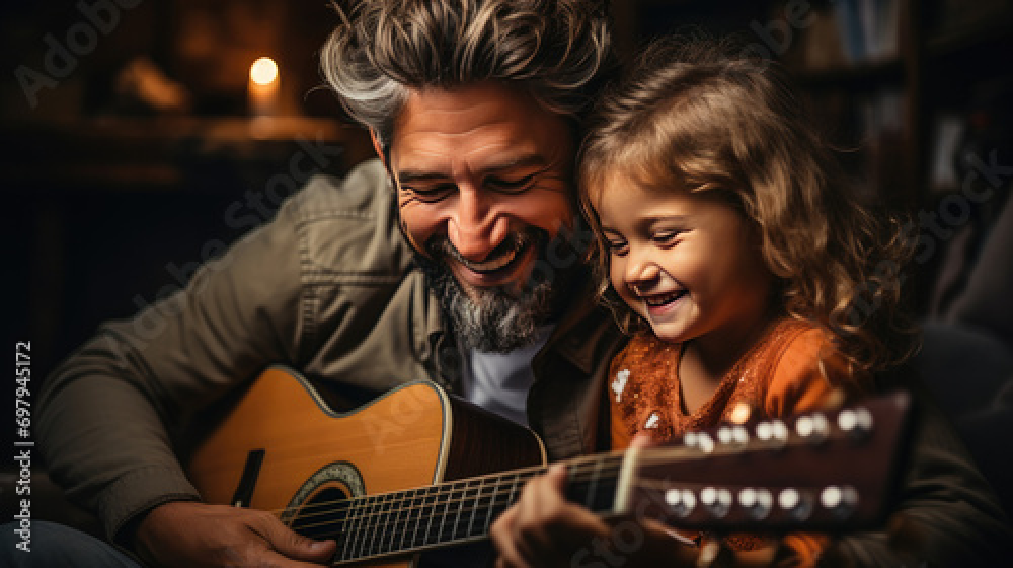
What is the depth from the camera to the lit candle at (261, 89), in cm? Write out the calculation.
Edges: (263, 56), (263, 114)
Physical span across the view: about 15.4 cm
Span in pixels = 114 - 56 = 58 px
Focal length: about 860 px
Depth = focal length * physical span / span in pixels = 860 * 15.4 / 58 = 228.3 cm
